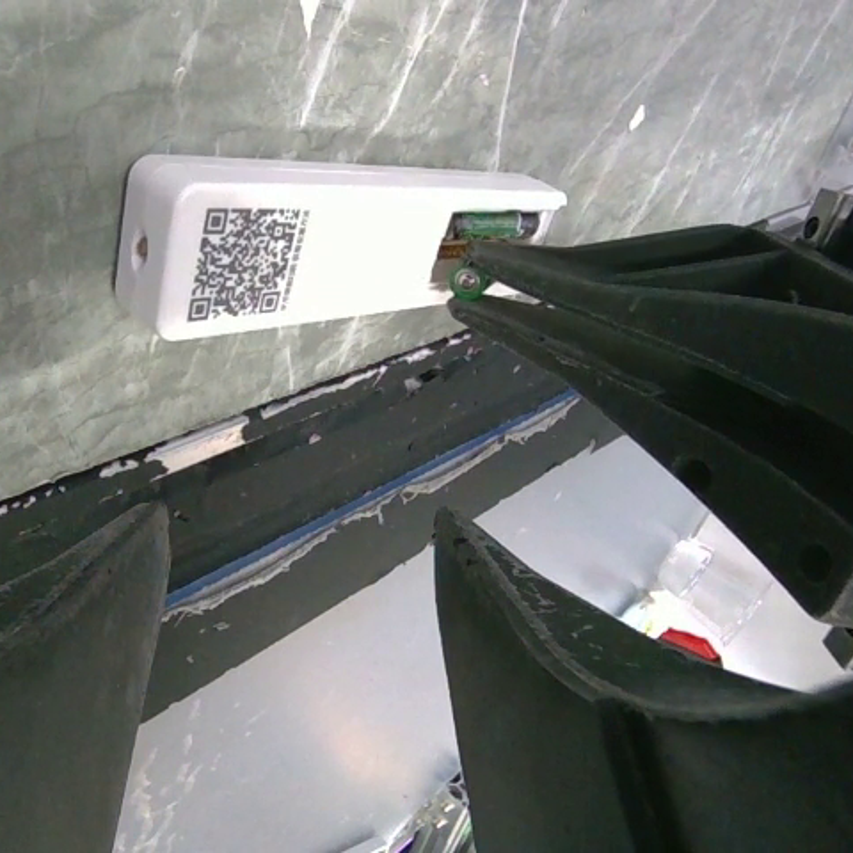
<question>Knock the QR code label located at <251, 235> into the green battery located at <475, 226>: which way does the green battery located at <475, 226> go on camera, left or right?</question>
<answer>right</answer>
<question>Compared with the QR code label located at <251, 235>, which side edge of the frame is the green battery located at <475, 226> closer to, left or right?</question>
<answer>right</answer>
